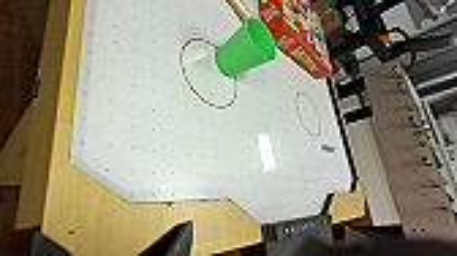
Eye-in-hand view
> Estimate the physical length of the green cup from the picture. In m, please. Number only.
0.106
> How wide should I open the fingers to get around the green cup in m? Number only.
0.061
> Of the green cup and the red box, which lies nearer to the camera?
green cup
